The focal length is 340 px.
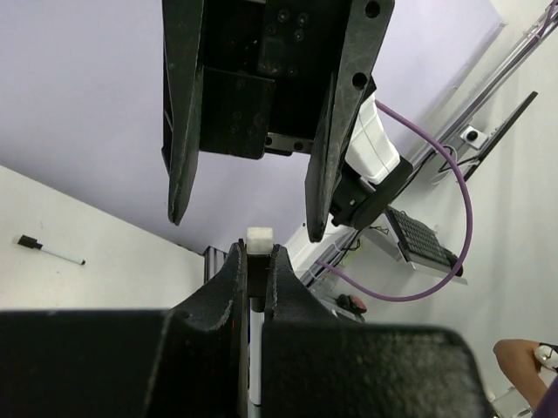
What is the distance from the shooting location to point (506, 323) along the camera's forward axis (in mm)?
1481

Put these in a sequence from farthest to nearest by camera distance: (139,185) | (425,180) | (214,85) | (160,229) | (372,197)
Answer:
(425,180) → (160,229) → (139,185) → (372,197) → (214,85)

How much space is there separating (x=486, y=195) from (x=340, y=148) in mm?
1158

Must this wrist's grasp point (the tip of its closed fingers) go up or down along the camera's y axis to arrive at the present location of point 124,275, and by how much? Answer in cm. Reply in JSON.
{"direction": "down", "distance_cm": 10.4}

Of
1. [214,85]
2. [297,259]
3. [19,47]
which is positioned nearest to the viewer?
[214,85]

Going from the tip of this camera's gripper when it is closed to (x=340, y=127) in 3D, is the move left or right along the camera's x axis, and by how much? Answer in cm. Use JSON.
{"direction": "right", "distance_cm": 3.5}

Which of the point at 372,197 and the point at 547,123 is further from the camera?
the point at 547,123

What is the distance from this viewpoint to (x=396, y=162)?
0.471m

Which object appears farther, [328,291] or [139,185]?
[328,291]

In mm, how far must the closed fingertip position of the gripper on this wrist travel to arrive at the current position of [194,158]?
58

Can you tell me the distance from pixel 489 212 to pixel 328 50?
1192mm

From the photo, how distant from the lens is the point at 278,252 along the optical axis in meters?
0.129

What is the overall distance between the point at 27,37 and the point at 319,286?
945 mm

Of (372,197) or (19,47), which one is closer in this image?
(372,197)

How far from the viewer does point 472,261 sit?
1.256 metres

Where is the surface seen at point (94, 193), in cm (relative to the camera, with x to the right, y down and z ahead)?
(-42.1, -4.0, 78.0)

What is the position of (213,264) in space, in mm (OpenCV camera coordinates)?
(-161, 133, 853)

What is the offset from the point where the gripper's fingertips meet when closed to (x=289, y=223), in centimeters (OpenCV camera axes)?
(3.9, 1.5, 77.3)

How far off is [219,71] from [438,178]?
923 millimetres

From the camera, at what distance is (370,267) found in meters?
1.180

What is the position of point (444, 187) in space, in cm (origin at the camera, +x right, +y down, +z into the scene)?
(51.2, -7.2, 104.3)

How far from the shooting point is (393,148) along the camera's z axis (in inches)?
17.95

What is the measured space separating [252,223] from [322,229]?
0.755 meters

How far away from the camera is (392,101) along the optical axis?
0.827 meters

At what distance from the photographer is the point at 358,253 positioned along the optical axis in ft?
3.735

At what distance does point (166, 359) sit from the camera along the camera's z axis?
0.037m

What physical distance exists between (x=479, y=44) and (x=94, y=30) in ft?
2.783
